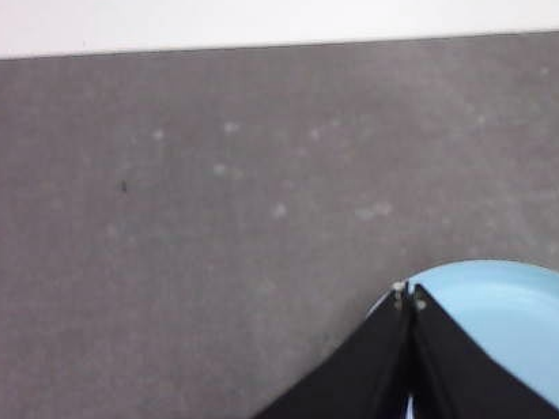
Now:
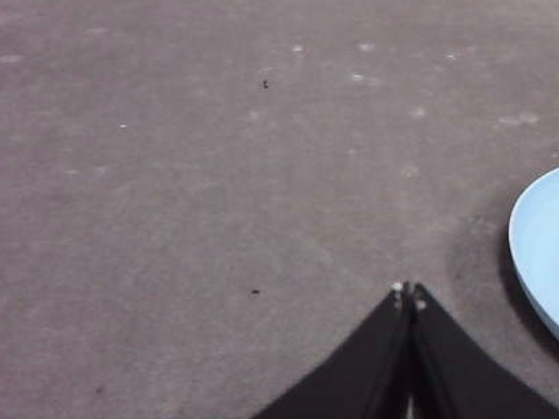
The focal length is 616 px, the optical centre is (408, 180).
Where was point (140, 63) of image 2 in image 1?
out of view
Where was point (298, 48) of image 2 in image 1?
[159, 135]
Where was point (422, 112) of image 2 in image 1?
[282, 209]
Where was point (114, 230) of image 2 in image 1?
out of view
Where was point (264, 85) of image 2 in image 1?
[123, 188]
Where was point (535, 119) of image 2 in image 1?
[388, 208]
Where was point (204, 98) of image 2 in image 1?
[61, 212]
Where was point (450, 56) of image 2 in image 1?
[313, 134]
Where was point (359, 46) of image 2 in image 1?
[223, 128]
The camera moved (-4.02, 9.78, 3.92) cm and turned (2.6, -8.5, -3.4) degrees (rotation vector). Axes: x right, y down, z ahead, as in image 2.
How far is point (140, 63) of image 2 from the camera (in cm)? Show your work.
Match in image 1: out of view, so can't triangulate
Estimated depth: about 53.1 cm
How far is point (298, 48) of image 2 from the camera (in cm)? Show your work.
Match in image 1: (159, 135)
Lens distortion: small
With the camera's turn undone = (159, 135) rotated by (-2.6, 8.5, 3.4) degrees = (263, 153)
Disparity in y = 153 - 48 = 105 px
Pixels from centre = 153 - 180 = -27 px
Depth = (focal length * move down - pixels from centre * move ahead) / disparity = (616 * 9.78 - (-27) * 3.92) / 105 = (6024.48 - (-105.84)) / 105 = 6130.32 / 105 = 58.4 cm
